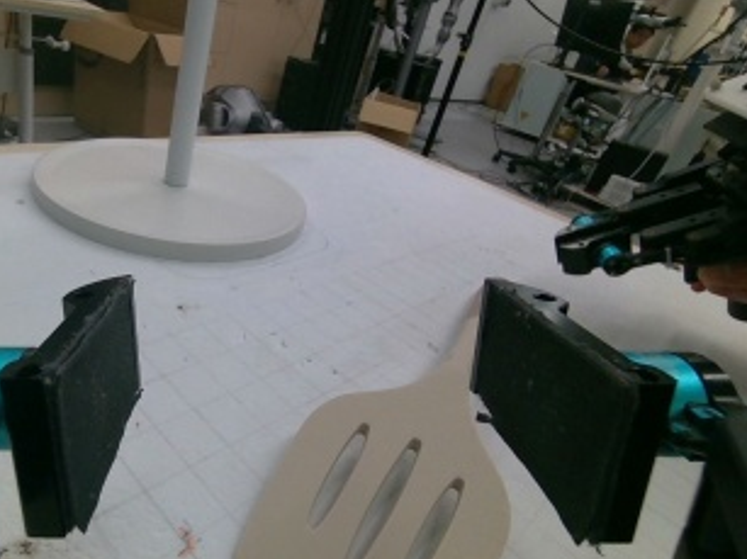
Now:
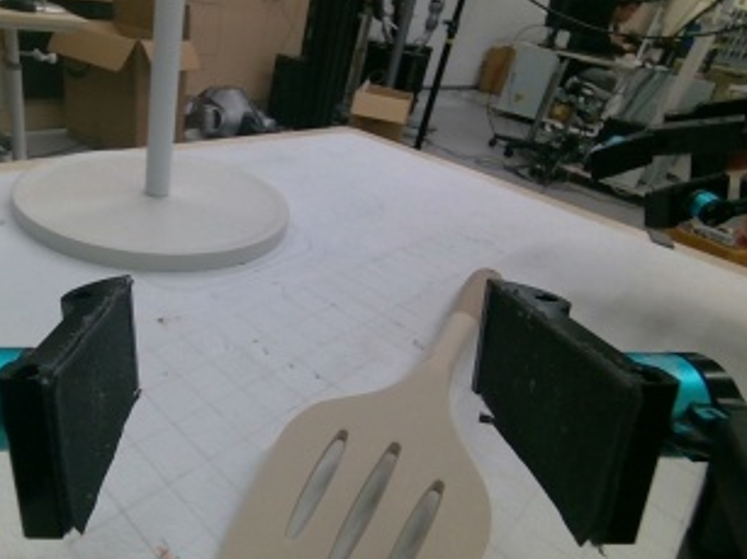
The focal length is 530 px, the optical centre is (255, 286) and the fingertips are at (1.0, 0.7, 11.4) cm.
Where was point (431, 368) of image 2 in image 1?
[450, 370]
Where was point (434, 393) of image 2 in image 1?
[451, 393]
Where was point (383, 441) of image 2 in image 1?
[403, 436]
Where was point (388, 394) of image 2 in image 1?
[405, 392]
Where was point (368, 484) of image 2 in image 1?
[389, 477]
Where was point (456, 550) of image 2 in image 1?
[475, 546]
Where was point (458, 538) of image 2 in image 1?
[477, 535]
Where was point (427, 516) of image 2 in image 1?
[446, 512]
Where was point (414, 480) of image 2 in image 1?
[435, 475]
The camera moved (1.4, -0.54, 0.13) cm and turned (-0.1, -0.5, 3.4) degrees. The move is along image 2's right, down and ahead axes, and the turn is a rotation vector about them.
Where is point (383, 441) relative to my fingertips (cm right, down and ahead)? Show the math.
In image 1: (403, 436)
Lens distortion: small
Corrected for the turn = (403, 436) rotated by (0.1, 0.5, -3.4) degrees = (417, 426)
Parallax in x = 417 - 383 = 34 px
Pixels from centre = 417 - 255 = 162 px
Depth = (focal length * move right - pixels from centre * move ahead) / parallax = (530 * 1.4 - 162 * 0.13) / 34 = (742 - 21.06) / 34 = 720.94 / 34 = 21.2 cm
Right of the camera = (x - centre x) * depth / focal length = (383 - 255) * 21.2 / 530 = 5.1 cm
Down from the camera = (y - centre y) * depth / focal length = (441 - 286) * 21.2 / 530 = 6.2 cm
Offset = (right, down, depth) - fingertips = (5.1, 6.2, 21.2) - (1.0, 0.7, 11.4) = (4.1, 5.5, 9.8) cm
Between the fingers? no
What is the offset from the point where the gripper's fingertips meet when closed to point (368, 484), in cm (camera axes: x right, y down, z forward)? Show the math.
In image 1: (389, 477)
Lens distortion: small
Corrected for the turn = (389, 477) rotated by (0.1, 0.5, -3.4) degrees = (405, 468)
Parallax in x = 405 - 368 = 37 px
Pixels from centre = 405 - 255 = 150 px
Depth = (focal length * move right - pixels from centre * move ahead) / parallax = (530 * 1.4 - 150 * 0.13) / 37 = (742 - 19.5) / 37 = 722.5 / 37 = 19.5 cm
Right of the camera = (x - centre x) * depth / focal length = (368 - 255) * 19.5 / 530 = 4.2 cm
Down from the camera = (y - centre y) * depth / focal length = (484 - 286) * 19.5 / 530 = 7.3 cm
Offset = (right, down, depth) - fingertips = (4.2, 7.3, 19.5) - (1.0, 0.7, 11.4) = (3.2, 6.6, 8.1) cm
Between the fingers? no
